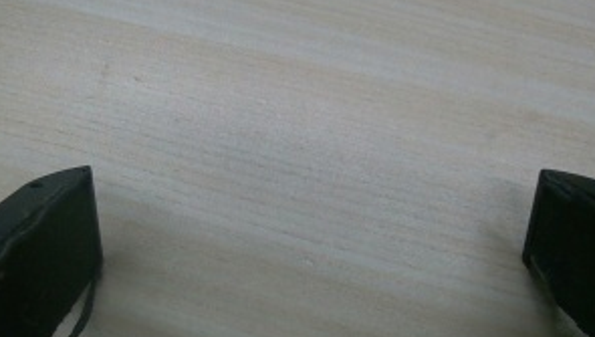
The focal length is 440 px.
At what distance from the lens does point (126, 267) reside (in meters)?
0.097

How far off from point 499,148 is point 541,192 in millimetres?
32

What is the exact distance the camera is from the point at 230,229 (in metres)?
0.102

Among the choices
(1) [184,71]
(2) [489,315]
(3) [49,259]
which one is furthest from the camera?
(1) [184,71]

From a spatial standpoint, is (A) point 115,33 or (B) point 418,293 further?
(A) point 115,33

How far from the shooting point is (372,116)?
0.380 feet

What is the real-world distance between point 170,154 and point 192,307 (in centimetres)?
3.8

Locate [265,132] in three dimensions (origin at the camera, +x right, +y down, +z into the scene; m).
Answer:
(-0.008, -0.009, 0.112)

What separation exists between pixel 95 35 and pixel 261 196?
7.0cm

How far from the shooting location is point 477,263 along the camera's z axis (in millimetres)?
102

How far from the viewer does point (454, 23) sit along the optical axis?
5.13 inches

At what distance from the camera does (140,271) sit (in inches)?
3.80

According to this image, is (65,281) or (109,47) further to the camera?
(109,47)

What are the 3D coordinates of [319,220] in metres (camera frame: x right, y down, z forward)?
(0.005, 0.012, 0.104)

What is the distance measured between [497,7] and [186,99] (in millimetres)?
97

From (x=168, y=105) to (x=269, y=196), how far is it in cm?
3.7

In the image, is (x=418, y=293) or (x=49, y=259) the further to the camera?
(x=418, y=293)

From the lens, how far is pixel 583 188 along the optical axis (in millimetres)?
76

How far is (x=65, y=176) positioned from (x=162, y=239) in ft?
0.103

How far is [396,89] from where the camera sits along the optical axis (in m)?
0.120

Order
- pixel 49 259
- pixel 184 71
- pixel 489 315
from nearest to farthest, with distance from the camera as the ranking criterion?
1. pixel 49 259
2. pixel 489 315
3. pixel 184 71

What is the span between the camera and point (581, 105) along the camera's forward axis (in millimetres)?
120

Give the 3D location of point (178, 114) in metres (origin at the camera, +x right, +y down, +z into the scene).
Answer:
(-0.031, -0.014, 0.114)
